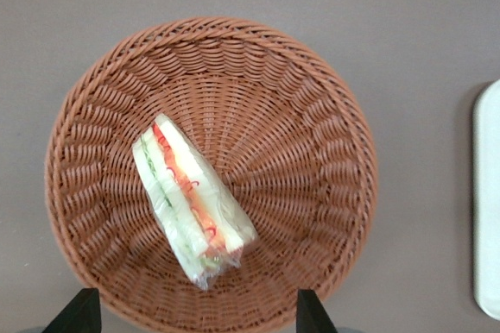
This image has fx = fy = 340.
### how far to strafe and how far to raise or lower to aim at the sandwich at column 193, row 200
Roughly is fine. Use a full sentence.
The lateral and vertical move bringing the gripper in line with the sandwich at column 193, row 200 is 12 millimeters left and 28 millimeters up.

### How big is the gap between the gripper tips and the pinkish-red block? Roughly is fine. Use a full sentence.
I don't see the pinkish-red block anywhere in the frame.

